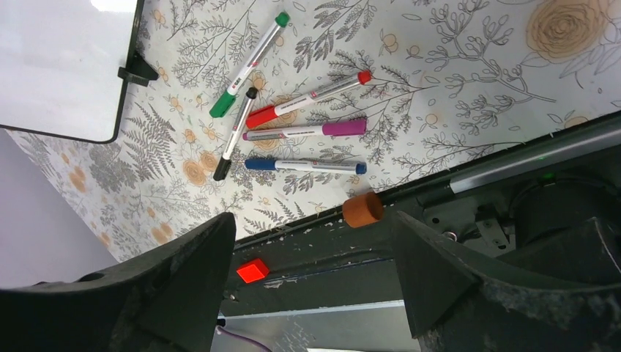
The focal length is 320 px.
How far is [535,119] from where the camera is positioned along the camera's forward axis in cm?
22.1

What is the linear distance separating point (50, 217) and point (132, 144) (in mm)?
478

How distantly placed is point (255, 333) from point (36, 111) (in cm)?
47.6

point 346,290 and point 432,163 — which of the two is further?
point 346,290

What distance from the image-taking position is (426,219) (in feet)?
0.94

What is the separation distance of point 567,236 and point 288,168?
244 mm

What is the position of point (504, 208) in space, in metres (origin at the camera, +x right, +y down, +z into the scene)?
(0.152, 0.023, 0.249)

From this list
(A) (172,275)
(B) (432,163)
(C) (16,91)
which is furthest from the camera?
(C) (16,91)

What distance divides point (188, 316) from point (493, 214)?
0.816 ft

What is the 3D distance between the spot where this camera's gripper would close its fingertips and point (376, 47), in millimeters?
163

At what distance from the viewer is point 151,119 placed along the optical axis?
417 millimetres

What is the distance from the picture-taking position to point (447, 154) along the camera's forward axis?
0.857 feet

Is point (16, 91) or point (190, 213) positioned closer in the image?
point (16, 91)

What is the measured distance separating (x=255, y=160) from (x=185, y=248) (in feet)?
0.87

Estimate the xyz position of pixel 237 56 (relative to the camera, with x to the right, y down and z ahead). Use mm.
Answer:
(-74, -121, 308)

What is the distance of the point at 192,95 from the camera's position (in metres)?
0.36

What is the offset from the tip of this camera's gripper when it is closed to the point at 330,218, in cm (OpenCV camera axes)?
(2.0, 2.5, 20.7)

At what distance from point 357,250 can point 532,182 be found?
188mm

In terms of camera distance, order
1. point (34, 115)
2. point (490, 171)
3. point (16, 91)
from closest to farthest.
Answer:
point (490, 171), point (16, 91), point (34, 115)

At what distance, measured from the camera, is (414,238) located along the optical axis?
0.377 feet

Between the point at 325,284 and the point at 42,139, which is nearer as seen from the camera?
the point at 325,284

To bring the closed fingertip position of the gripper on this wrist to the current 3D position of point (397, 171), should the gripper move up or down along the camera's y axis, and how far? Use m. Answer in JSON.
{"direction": "up", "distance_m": 0.026}

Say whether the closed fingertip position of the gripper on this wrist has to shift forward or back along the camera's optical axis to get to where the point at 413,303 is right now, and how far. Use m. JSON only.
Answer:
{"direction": "back", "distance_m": 0.032}

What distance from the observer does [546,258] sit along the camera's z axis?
142mm

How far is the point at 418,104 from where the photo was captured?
0.25m

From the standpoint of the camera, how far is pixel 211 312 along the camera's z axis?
11.6cm

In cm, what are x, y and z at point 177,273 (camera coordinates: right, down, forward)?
(-3.8, 2.6, 8.8)
